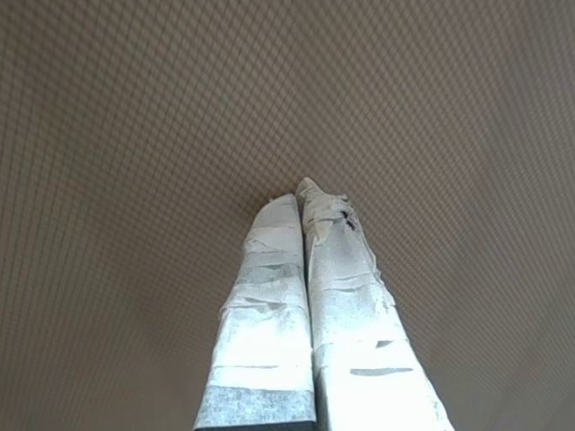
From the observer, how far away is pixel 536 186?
24.7 cm

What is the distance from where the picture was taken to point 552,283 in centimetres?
27.9

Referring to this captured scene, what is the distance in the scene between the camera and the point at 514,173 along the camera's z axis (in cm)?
23.9

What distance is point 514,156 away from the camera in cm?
23.3

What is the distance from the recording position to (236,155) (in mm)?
178
